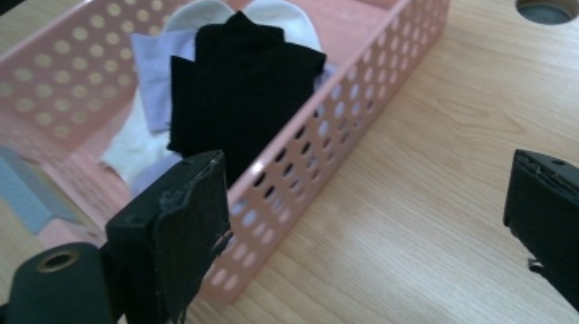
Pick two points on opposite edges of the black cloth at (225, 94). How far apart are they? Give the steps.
Real span ≈ 12.3 cm
Endpoints: (176, 150), (281, 31)
Span in pixels = √((281 − 176)² + (150 − 31)²) = 159 px
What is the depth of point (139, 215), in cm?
6.4
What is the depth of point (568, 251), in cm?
7.3
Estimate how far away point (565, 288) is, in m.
0.07
